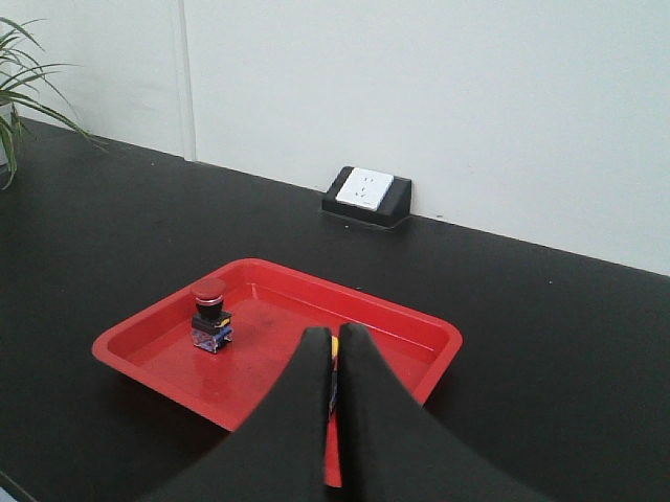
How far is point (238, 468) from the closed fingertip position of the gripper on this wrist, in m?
0.056

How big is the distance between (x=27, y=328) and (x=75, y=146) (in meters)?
0.844

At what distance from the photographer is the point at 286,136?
43.14 inches

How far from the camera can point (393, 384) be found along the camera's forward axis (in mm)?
90

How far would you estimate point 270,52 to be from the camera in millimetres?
1043

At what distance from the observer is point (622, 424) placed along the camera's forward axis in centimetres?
51.0

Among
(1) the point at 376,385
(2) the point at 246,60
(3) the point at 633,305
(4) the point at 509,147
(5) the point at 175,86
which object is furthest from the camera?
(5) the point at 175,86

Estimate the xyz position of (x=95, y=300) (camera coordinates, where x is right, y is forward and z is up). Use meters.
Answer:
(-0.307, 0.675, -0.086)

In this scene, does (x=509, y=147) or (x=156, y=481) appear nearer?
(x=156, y=481)

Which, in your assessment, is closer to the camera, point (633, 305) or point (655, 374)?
point (655, 374)

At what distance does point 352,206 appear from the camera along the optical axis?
950 millimetres

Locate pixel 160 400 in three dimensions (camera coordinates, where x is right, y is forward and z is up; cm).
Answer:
(-16.9, 51.3, -16.3)

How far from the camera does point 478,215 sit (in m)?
0.928

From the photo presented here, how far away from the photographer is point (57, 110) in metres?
1.474

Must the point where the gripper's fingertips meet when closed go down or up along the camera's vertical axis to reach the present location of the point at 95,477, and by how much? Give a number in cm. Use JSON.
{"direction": "down", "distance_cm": 17.1}

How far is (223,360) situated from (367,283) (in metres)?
0.253

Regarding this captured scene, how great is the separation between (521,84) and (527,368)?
45.8 centimetres

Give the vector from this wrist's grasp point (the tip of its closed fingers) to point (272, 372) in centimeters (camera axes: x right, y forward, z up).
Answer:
(-6.4, 42.9, -11.7)

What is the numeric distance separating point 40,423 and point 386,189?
2.140 ft

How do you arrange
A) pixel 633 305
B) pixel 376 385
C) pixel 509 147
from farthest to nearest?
pixel 509 147
pixel 633 305
pixel 376 385

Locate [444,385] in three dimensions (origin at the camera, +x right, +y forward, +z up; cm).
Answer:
(11.7, 54.5, -15.9)

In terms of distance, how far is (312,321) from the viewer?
64.1 cm

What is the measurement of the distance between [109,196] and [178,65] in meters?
0.361

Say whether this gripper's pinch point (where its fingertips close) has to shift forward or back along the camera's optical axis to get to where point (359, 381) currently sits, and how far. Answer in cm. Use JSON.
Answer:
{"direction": "back", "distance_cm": 3.0}

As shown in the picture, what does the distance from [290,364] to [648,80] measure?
81.1 centimetres

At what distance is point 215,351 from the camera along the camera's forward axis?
57.3 centimetres

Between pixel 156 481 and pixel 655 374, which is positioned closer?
pixel 156 481
